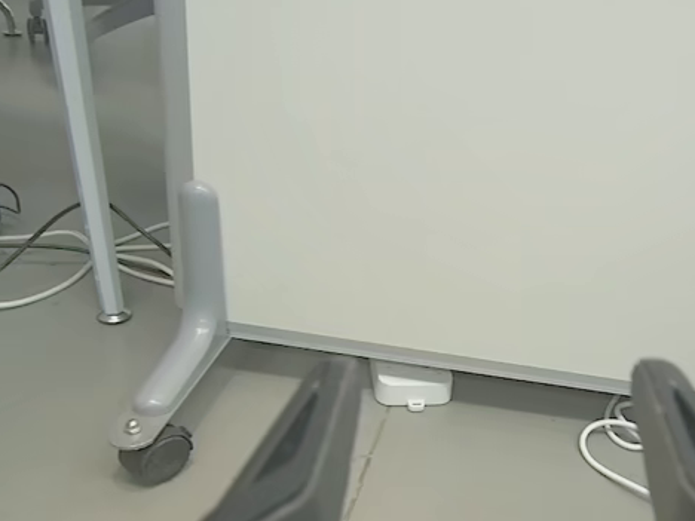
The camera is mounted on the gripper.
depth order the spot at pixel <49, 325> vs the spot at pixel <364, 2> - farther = the spot at pixel <49, 325>
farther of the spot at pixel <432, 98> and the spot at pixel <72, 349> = the spot at pixel <72, 349>
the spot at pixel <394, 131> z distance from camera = 733 mm
